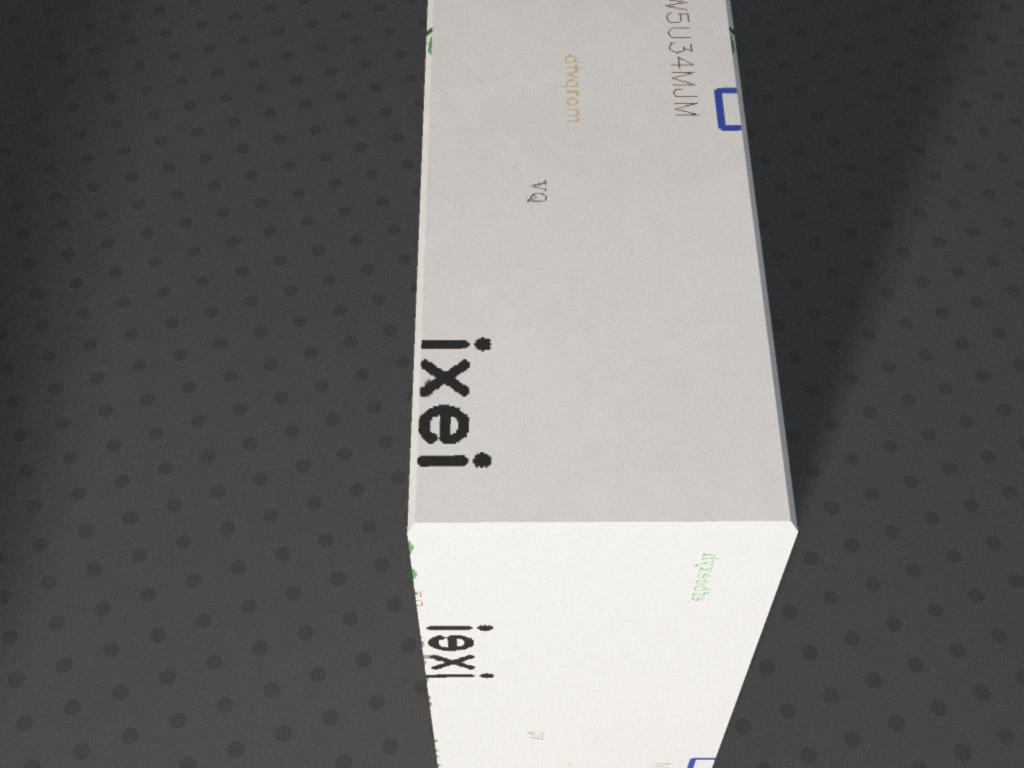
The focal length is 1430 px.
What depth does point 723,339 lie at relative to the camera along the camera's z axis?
0.535 feet

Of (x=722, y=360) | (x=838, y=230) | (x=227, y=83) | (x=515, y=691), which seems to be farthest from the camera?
(x=227, y=83)

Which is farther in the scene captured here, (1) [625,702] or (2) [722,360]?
(1) [625,702]

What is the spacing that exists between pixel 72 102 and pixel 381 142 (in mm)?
91

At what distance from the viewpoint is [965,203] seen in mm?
393

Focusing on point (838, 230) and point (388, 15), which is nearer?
point (838, 230)

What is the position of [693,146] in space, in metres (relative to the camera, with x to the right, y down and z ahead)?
(0.023, -0.030, 0.179)

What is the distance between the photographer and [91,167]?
40.0 cm

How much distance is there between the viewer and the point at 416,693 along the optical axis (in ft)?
1.036

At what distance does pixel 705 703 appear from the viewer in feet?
0.632

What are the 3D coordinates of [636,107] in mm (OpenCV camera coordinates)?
(16, -35, 183)

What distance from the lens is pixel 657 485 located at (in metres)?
0.153

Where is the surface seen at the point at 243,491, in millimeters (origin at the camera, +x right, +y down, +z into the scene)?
(-64, 26, 344)

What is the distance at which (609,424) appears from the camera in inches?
6.17

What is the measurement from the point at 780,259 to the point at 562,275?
0.225 metres

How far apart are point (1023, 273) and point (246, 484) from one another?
0.209 meters

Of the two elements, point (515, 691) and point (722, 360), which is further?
point (515, 691)

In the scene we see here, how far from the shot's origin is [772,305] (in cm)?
37.4

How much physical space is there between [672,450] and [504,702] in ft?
0.178

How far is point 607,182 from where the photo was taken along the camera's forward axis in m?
0.176

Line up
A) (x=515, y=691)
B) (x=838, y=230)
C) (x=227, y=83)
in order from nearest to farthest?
(x=515, y=691) < (x=838, y=230) < (x=227, y=83)

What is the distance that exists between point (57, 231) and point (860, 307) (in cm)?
21.5

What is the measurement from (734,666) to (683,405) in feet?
0.137
